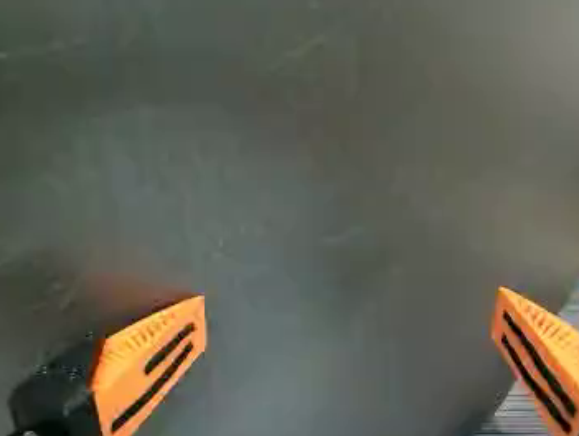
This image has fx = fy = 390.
the spot at pixel (505, 417) depth value - 37.1 inches.
Euclidean distance the spot at pixel (561, 0) to the spot at pixel (505, 417) - 41.8 inches.
the spot at pixel (370, 194) observed depth - 7.9 inches.
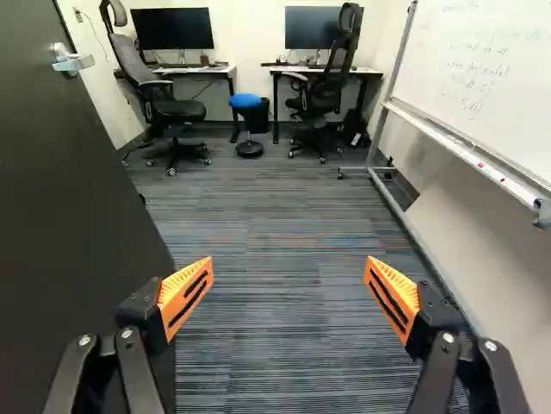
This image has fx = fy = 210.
the blue-topped stool at (245, 102) depth value - 74.9 inches.
Euclidean distance the carpet at (267, 251) to the silver lever handle at (74, 63) - 43.1 inches.
the carpet at (267, 251) observed depth - 51.2 inches.
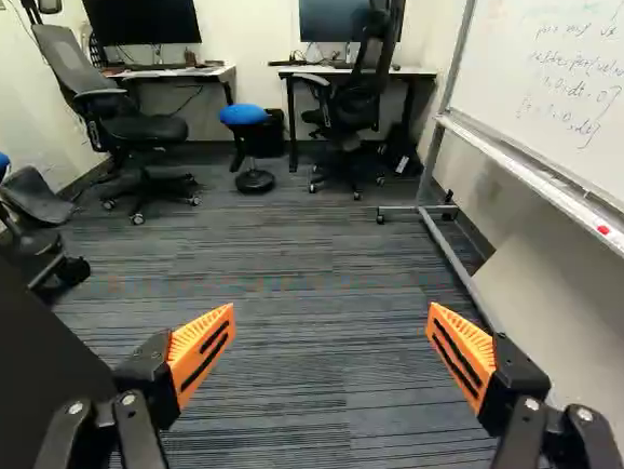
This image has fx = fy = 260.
the blue stool at (245, 116) depth value - 68.9 inches.
Euclidean distance the blue stool at (245, 116) to the spot at pixel (182, 162) - 46.4 inches.
the spot at pixel (568, 382) observed depth - 29.0 inches.
